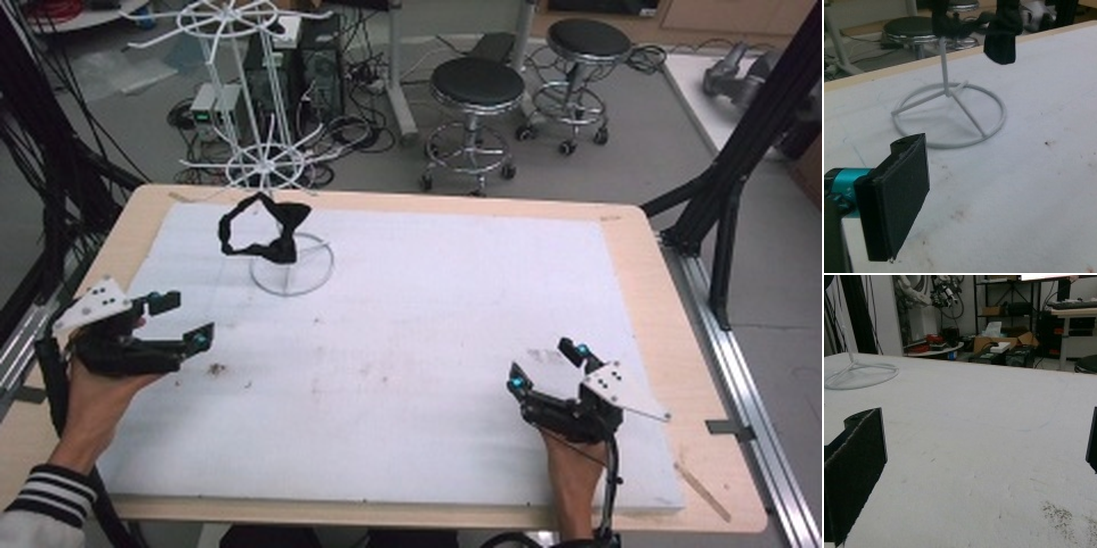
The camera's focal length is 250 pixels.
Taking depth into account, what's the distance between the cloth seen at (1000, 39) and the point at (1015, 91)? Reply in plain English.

I get 12.8 cm.

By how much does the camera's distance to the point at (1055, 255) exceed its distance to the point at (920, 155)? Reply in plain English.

It's 8.2 cm deeper.

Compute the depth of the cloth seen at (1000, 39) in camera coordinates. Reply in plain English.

Depth: 23.4 cm.

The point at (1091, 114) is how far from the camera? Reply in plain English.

30.5 cm.

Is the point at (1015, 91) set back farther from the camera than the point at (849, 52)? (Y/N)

N.

